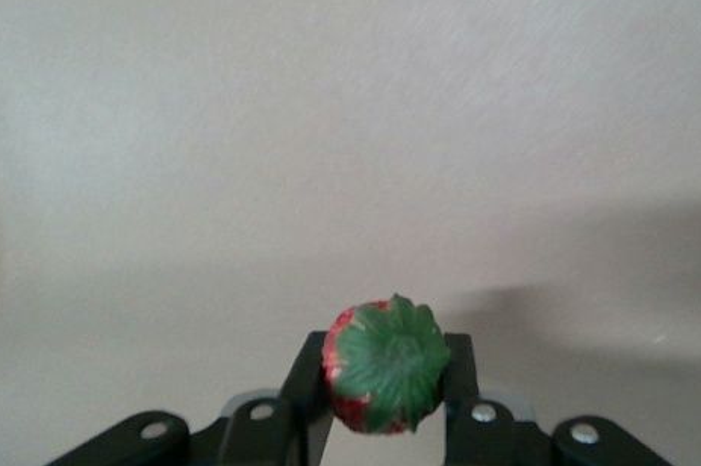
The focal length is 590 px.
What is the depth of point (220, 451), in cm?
10.6
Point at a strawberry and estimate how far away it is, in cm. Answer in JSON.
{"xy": [385, 365], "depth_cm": 13.1}
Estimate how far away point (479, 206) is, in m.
0.194
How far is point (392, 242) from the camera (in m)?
0.207
